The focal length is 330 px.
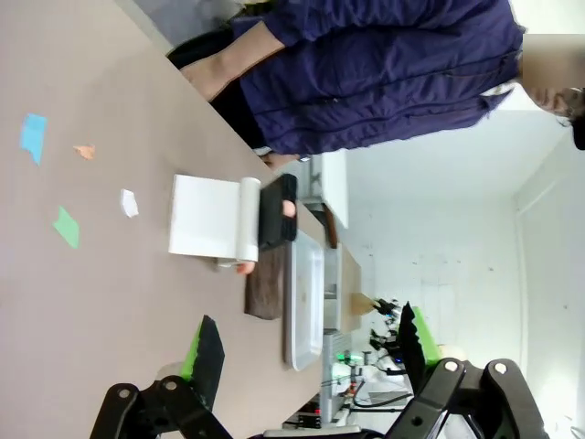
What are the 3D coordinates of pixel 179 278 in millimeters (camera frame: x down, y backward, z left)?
(54, -405, 155)

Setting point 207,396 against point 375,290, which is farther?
point 375,290

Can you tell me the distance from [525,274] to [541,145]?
52.28 inches

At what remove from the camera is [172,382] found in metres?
0.093

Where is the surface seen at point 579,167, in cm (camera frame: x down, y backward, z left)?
(-51.8, -180.7, -212.1)

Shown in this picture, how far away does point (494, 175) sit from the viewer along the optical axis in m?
2.949

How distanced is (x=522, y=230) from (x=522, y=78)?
309.1cm

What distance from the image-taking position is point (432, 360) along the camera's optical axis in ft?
0.319

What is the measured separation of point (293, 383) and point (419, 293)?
289.7cm

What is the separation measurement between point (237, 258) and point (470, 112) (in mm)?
618

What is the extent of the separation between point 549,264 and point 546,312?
42.7cm

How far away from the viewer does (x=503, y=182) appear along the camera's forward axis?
9.876 ft

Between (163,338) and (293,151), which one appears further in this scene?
(293,151)

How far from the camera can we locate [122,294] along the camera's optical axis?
306mm

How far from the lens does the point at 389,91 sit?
59.5 centimetres

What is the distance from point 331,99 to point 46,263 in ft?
1.899

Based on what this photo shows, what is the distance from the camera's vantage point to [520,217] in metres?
3.025

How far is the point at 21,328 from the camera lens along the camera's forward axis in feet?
0.616

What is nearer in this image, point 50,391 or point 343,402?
point 50,391

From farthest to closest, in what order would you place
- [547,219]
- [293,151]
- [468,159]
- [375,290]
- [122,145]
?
[375,290] > [468,159] > [547,219] > [293,151] > [122,145]

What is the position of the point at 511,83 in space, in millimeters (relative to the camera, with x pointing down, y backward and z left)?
(-339, -571, -471)

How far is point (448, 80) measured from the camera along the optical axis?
57.2cm

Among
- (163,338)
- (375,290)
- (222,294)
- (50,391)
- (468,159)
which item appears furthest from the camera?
(375,290)
